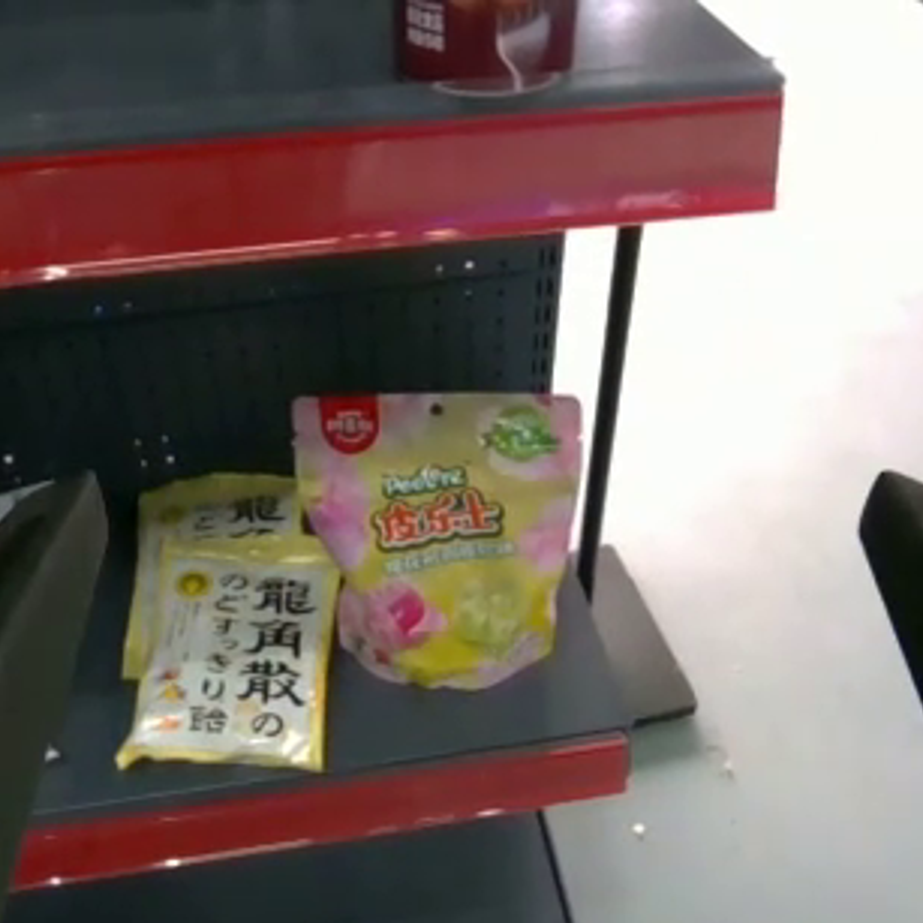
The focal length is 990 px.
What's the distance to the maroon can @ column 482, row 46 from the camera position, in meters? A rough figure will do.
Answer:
I'd estimate 0.33 m.
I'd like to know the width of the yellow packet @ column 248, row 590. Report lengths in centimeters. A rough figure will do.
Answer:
Probably around 12 cm.
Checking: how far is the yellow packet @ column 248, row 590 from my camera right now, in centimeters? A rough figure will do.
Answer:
73 cm or so.
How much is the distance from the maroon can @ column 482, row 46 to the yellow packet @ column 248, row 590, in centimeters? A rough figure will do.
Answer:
47 cm
